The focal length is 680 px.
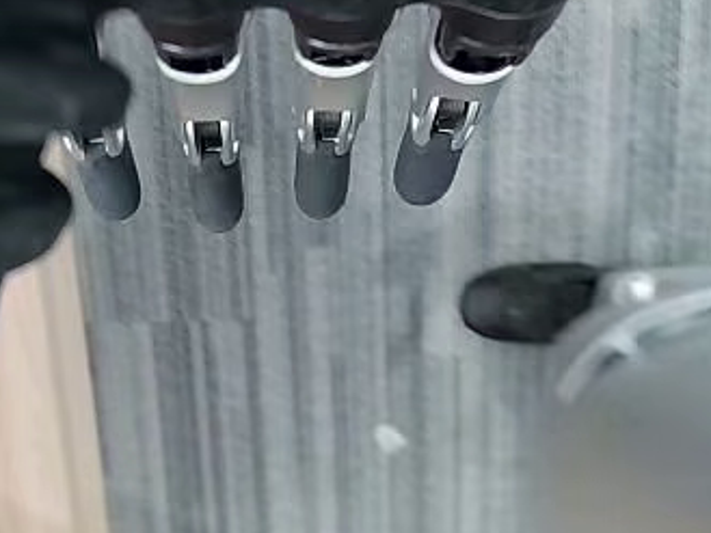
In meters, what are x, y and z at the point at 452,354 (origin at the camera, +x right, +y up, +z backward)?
(0.083, -0.079, -0.638)

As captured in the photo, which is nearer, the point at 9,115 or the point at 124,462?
the point at 9,115

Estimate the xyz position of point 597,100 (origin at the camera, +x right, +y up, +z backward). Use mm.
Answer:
(176, 122, -603)

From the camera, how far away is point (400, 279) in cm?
64.3

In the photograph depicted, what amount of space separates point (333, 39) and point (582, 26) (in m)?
0.522

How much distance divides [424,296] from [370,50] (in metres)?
0.505

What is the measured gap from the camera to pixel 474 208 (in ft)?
2.050

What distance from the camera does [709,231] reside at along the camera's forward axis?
599 millimetres

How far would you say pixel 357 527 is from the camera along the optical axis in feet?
2.186

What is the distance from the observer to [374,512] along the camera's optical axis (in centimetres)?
66.3

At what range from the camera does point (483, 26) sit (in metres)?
0.124

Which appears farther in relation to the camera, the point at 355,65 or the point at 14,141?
the point at 355,65

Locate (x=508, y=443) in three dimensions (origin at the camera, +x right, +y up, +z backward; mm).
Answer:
(132, -157, -636)

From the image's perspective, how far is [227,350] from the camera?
0.680 metres

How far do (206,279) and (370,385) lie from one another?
192 millimetres

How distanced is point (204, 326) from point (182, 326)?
24 millimetres

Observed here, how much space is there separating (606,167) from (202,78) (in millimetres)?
524

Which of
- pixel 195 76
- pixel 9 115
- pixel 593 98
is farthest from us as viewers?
pixel 593 98

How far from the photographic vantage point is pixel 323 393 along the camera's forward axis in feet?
2.178

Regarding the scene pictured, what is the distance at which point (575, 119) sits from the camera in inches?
23.87

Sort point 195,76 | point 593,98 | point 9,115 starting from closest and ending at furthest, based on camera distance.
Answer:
point 9,115 < point 195,76 < point 593,98

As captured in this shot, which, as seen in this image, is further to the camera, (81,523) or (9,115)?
(81,523)

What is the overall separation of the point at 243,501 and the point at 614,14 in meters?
0.527
